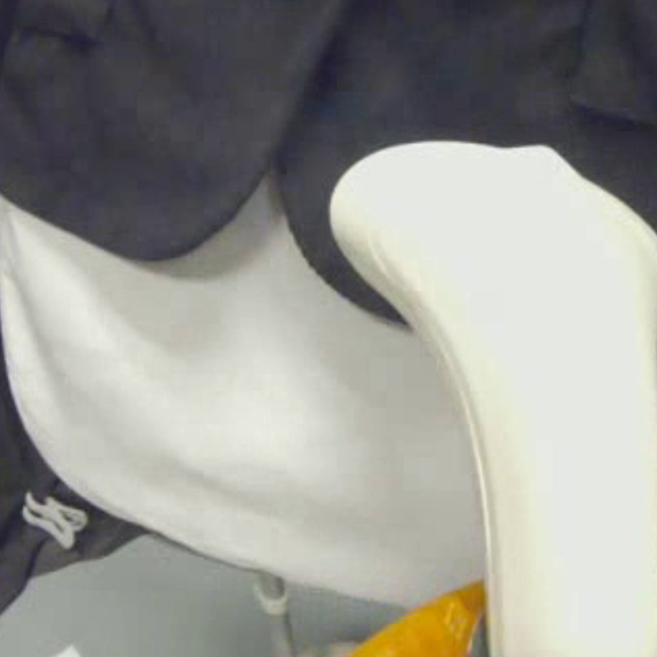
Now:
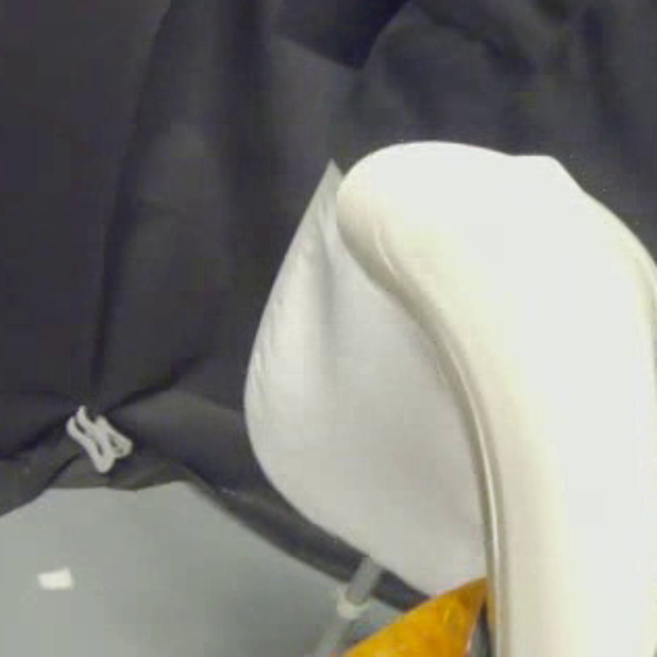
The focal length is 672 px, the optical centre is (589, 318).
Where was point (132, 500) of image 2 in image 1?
[105, 566]
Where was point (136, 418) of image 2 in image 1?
hidden
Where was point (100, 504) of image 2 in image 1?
[79, 578]
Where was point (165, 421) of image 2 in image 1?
hidden
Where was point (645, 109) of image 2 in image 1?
[185, 29]
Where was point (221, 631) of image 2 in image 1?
out of view
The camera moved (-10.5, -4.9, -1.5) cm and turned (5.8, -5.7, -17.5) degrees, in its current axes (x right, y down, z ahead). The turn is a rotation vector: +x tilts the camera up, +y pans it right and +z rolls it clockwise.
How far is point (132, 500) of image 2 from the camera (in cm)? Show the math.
Same point in image 1: (105, 566)
Lens distortion: too large to triangulate
Depth: about 102.0 cm
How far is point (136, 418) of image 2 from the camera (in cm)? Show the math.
Same point in image 1: hidden, so can't triangulate
Depth: about 105.6 cm
